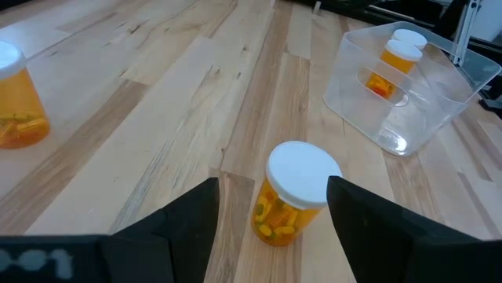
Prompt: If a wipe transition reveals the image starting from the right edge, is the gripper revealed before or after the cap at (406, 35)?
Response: after

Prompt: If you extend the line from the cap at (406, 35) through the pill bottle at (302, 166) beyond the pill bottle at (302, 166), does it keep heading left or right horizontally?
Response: left

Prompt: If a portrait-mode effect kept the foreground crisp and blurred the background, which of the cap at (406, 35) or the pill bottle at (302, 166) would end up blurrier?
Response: the cap

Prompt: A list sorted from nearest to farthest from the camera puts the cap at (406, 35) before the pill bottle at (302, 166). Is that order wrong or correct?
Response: wrong

